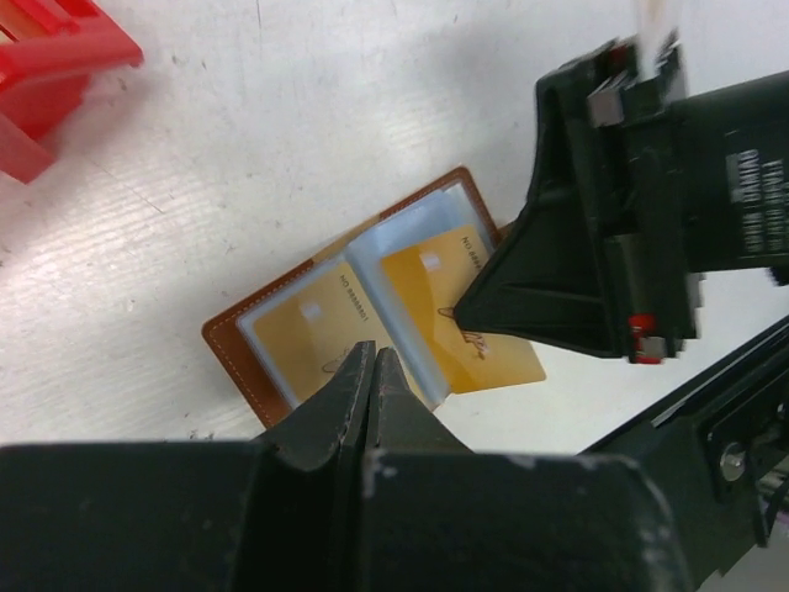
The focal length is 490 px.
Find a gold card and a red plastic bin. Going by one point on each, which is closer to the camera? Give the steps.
Gold card: pixel (308, 332), depth ≈ 22.3 cm
Red plastic bin: pixel (47, 43), depth ≈ 13.6 cm
Compare the depths: 13.6 < 22.3
Closer: red plastic bin
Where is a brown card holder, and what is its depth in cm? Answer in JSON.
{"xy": [228, 344], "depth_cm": 21.6}
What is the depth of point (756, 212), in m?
0.134
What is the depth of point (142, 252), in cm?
20.2
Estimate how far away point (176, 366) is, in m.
0.210
